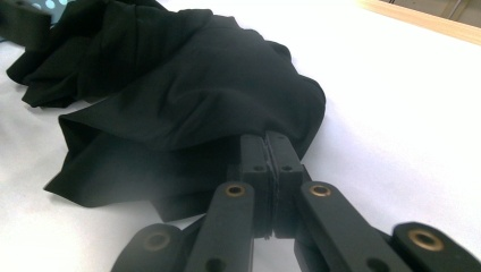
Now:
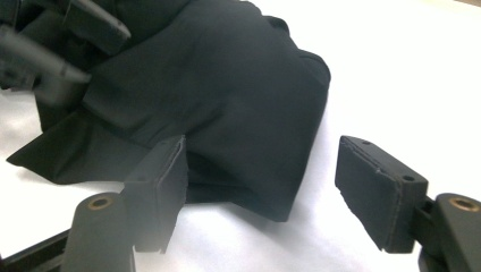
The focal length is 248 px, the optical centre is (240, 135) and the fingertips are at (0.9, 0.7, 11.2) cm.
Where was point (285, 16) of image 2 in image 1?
[285, 42]
